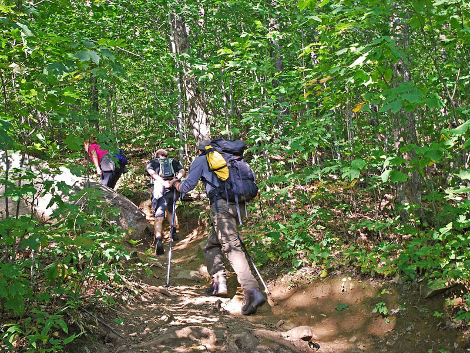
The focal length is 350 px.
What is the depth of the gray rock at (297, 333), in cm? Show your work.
Edge pixels: (286, 333), (312, 333)
Actual span ≈ 30.9 cm
Apparent span = 312 - 286 = 26 px
Distance from the camera = focal length · actual span / apparent span = 350 · 30.9 / 26 = 416.0 cm
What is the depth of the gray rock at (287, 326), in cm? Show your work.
Edge pixels: (276, 324), (294, 327)
Actual span ≈ 24.4 cm
Apparent span = √((294 - 276)² + (327 - 324)²) = 18 px
Distance from the camera = focal length · actual span / apparent span = 350 · 24.4 / 18 = 474.4 cm
